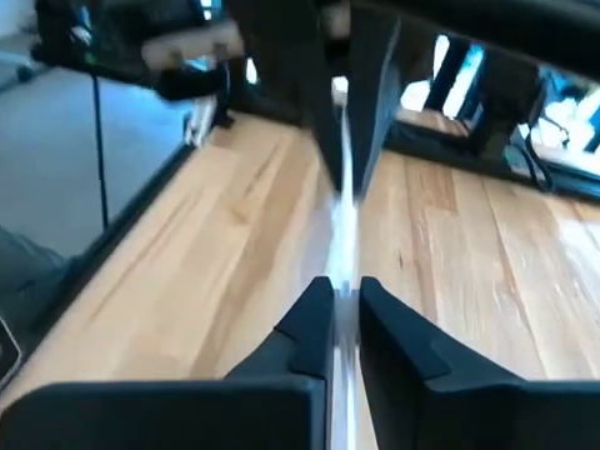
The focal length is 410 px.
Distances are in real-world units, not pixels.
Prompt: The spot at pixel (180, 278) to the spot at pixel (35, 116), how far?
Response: About 1958 mm

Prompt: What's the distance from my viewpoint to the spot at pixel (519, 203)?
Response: About 513 mm

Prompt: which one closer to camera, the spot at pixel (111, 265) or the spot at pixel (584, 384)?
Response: The spot at pixel (584, 384)

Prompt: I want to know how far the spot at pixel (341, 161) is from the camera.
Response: About 122 mm

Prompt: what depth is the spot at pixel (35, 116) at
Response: About 1849 mm

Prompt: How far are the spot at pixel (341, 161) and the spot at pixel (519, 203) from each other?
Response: About 476 mm

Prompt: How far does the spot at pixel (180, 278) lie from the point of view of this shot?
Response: About 323 mm

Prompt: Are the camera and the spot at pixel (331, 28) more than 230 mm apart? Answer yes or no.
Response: No

